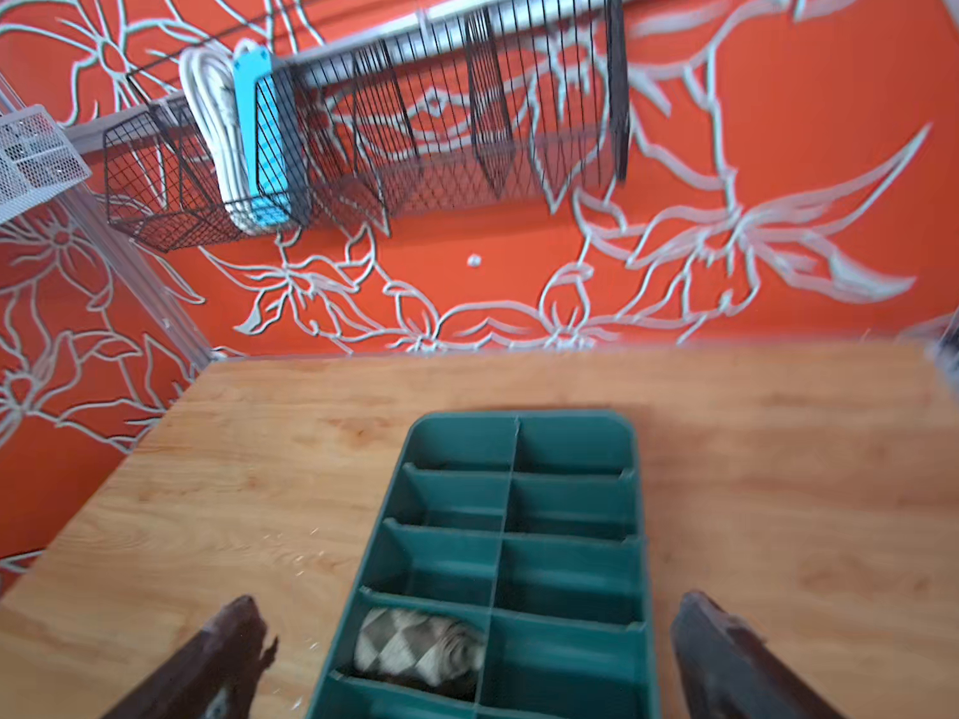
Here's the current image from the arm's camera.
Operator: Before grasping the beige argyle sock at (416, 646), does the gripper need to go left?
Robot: Yes
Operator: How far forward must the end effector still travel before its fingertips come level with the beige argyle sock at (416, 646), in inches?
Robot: That'd be 5.9 in.
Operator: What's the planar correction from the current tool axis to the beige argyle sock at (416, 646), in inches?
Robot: It's 1.6 in to the left and 9.7 in down in the gripper's frame.
